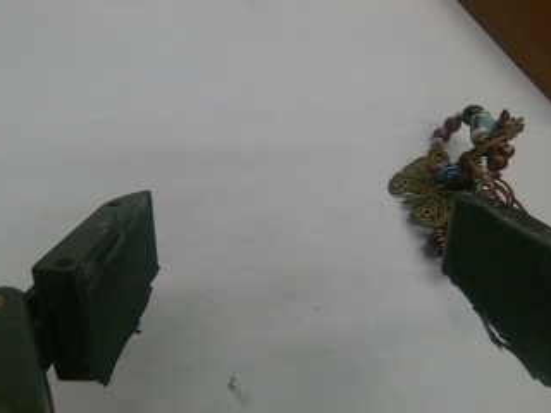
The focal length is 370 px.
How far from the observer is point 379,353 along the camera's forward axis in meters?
0.124

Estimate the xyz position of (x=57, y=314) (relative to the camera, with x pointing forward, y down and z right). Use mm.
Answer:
(61, 18, -37)

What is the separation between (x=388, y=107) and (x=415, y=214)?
7.2 cm

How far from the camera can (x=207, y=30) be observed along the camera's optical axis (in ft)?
0.671

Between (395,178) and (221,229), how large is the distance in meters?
0.081

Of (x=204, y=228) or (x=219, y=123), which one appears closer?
(x=204, y=228)

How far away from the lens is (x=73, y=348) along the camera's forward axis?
0.204 ft

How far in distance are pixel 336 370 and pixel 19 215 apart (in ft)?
0.387

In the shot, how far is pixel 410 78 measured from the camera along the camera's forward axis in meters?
0.220

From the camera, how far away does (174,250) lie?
0.129m

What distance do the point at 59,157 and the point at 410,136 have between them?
15.9 cm

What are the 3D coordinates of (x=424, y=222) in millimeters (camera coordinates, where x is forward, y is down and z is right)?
(151, 6, 59)

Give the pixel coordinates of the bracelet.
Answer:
(462, 169)

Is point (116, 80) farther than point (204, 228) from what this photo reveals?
Yes

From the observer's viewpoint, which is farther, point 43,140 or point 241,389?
point 43,140

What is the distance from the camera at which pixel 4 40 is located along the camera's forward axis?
0.168 metres

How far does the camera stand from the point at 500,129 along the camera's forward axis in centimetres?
15.6

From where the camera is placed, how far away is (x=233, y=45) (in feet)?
0.661
